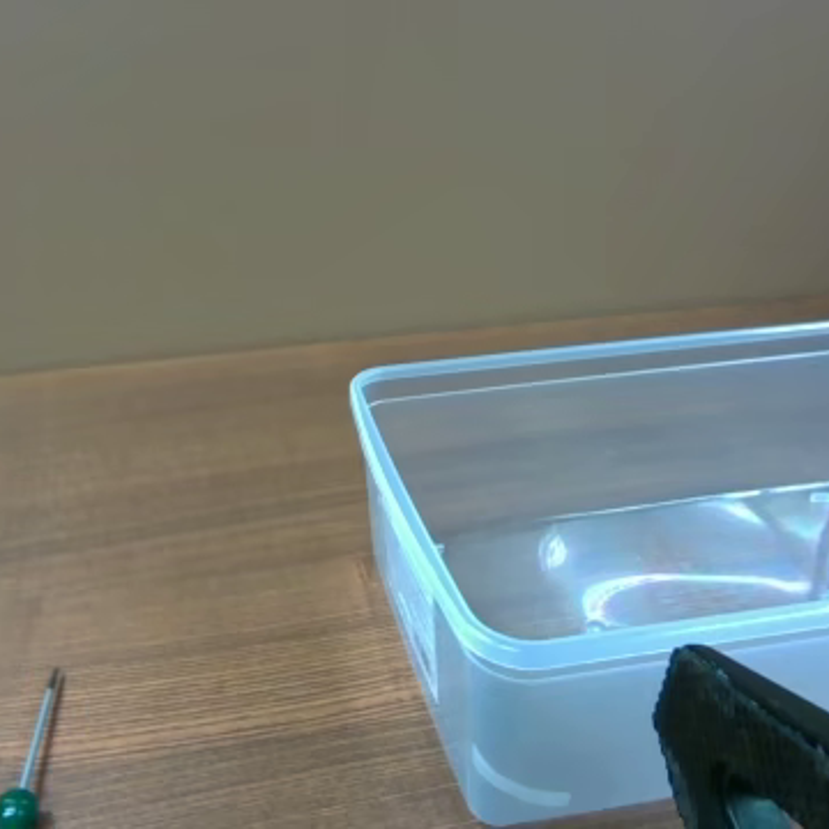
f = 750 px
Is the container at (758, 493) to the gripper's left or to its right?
right
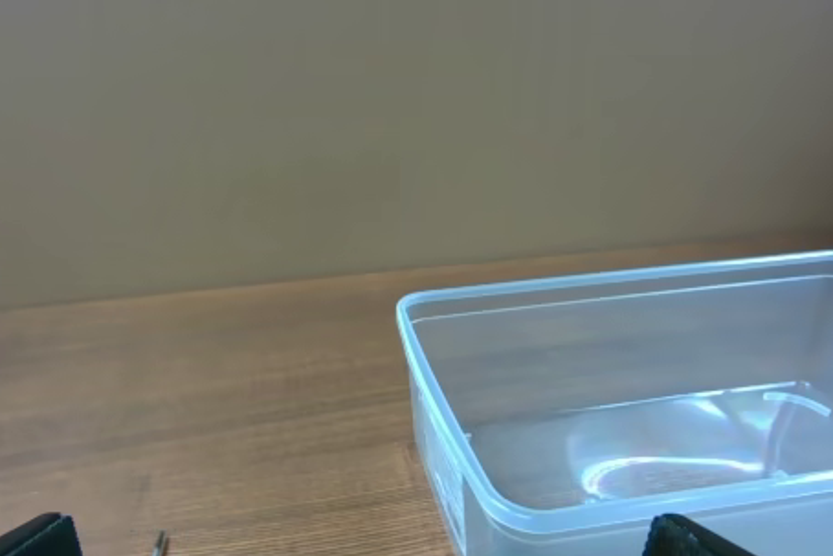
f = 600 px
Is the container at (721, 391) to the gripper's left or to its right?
right
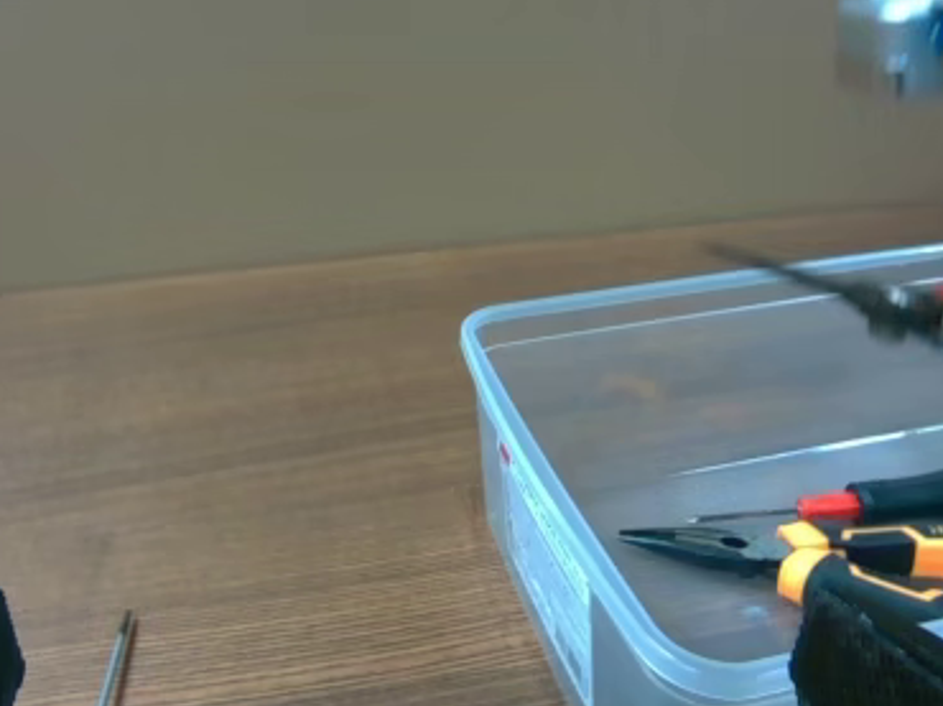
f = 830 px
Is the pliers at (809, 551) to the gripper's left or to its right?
right
